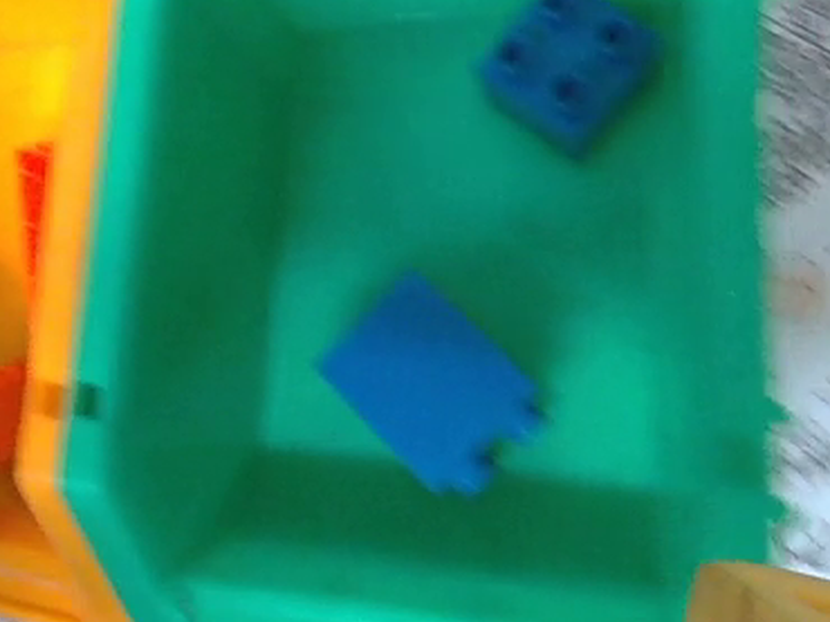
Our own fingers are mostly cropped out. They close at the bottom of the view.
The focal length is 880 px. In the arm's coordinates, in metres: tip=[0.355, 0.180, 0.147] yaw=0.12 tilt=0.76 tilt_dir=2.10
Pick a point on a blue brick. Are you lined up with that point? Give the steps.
Blue brick: pixel (418, 371)
Going straight down, the gripper lands at: (488, 541)
Error right in the image ≈ -0.008 m
Error up in the image ≈ 0.037 m
Image right, in the arm's axes = (cos(yaw), sin(yaw)) = (cos(0.12), sin(0.12)) = (0.993, 0.120)
Image up, in the arm's axes = (-sin(yaw), cos(yaw)) = (-0.120, 0.993)
Move = error right * image right + error up * image up = -0.008 * (0.993, 0.120) + 0.037 * (-0.120, 0.993) = (-0.012, 0.036) m
Target = tip + move = (0.355, 0.180) + (-0.012, 0.036) = (0.343, 0.216) m
Length of the move = sqrt((-0.012)^2 + 0.036^2) = 0.038 m
Lined up (within 0.02 m)? 0.038 >= 0.02, so no
